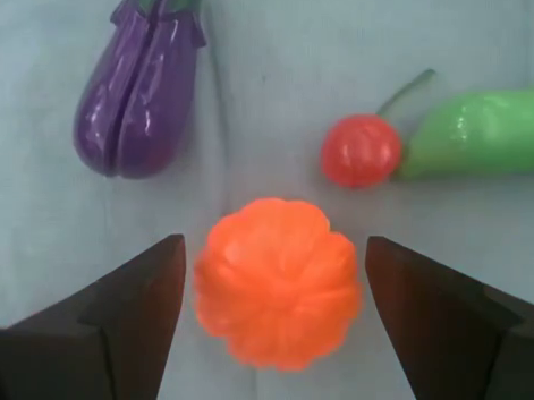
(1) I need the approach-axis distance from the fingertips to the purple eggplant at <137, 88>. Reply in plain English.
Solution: Around 0.4 inches forward.
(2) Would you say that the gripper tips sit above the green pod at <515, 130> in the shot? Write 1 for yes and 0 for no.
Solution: 0.
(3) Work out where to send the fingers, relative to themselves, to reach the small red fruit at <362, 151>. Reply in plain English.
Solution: Roughly 0.9 inches right, 1.2 inches up and 0.5 inches forward.
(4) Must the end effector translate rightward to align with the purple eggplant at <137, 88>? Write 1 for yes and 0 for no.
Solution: 0
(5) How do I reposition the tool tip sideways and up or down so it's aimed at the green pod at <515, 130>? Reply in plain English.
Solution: Needs 2.6 inches right and 1.4 inches up to point at the green pod at <515, 130>.
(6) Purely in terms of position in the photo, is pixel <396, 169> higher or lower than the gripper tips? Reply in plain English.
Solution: In the photo, pixel <396, 169> appears higher than the gripper tips.
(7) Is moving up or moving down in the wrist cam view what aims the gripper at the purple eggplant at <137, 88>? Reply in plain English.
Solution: In the picture, up.
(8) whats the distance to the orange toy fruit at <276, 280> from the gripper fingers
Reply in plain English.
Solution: Something like 0.5 inches.
